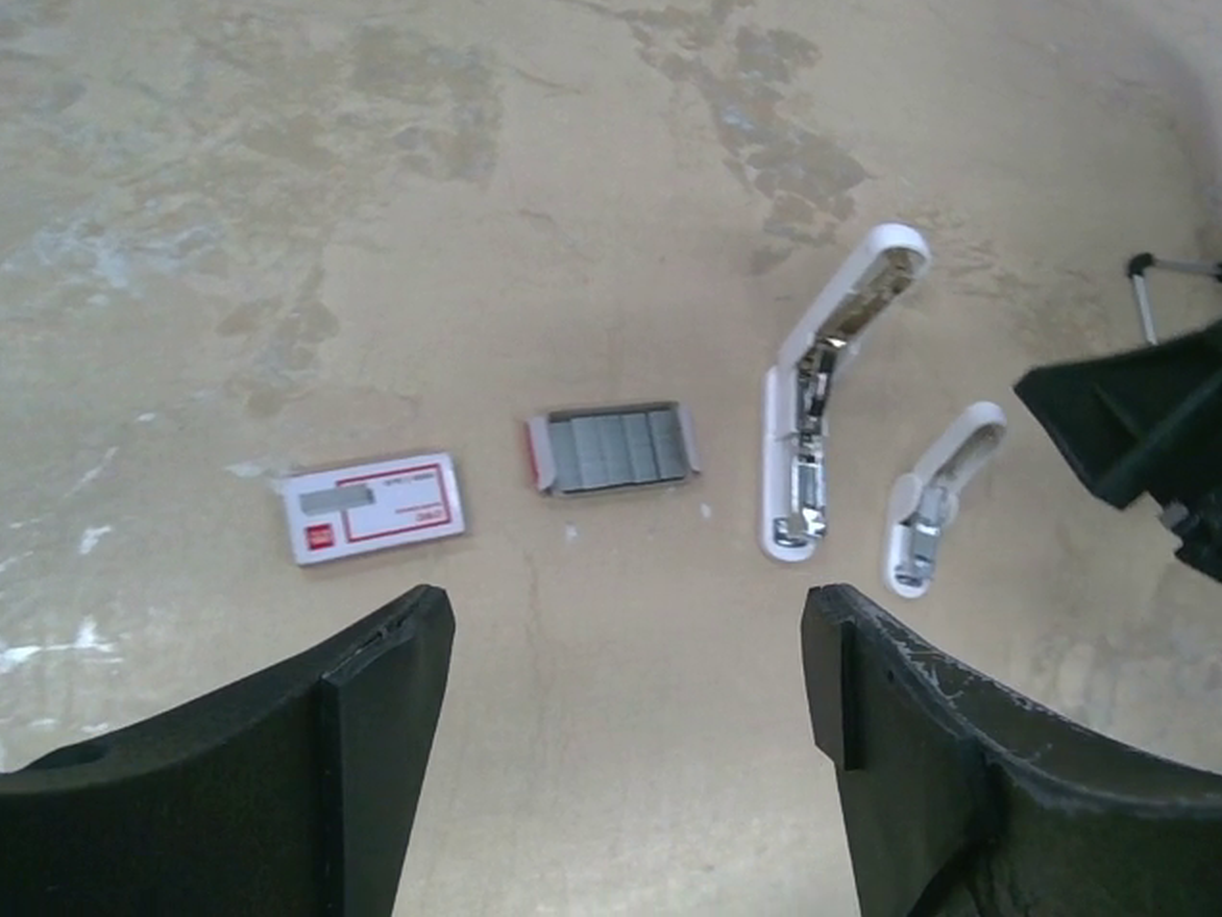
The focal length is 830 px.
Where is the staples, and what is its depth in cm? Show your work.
Location: (617, 450)
Edges: (532, 456), (687, 439)
Apparent size = √((687 - 532)² + (456 - 439)²) = 156 px
True size ≈ 7.8 cm
Depth = focal length · true size / apparent size = 830 · 7.8 / 156 = 41.5 cm
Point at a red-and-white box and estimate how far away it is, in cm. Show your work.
Location: (373, 510)
Edges: (287, 523), (460, 492)
Apparent size = √((460 - 287)² + (523 - 492)²) = 176 px
True size ≈ 6.9 cm
Depth = focal length · true size / apparent size = 830 · 6.9 / 176 = 32.5 cm
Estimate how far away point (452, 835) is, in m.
0.344
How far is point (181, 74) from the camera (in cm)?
37.0
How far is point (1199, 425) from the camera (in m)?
0.260
